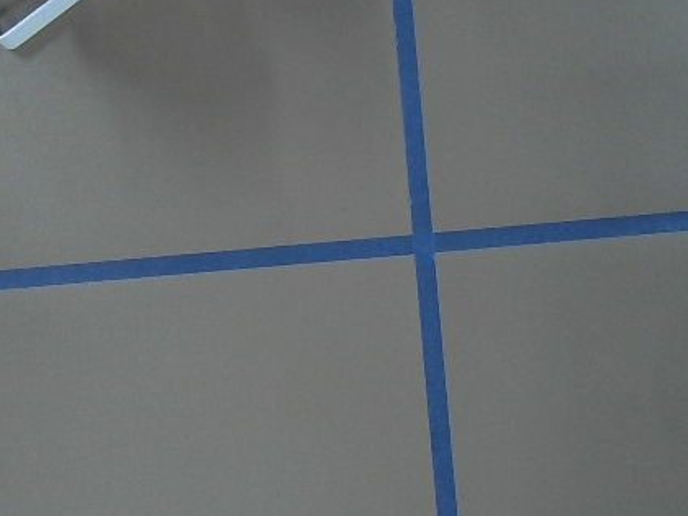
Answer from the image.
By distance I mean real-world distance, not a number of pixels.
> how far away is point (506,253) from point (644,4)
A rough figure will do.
It comes to 6 inches.
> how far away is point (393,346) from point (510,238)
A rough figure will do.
It comes to 3 inches.
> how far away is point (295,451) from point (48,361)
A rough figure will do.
It comes to 5 inches.
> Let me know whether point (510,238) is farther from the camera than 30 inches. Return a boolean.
False
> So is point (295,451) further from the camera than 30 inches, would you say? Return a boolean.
False
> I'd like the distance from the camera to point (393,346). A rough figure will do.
It's about 15 inches away.
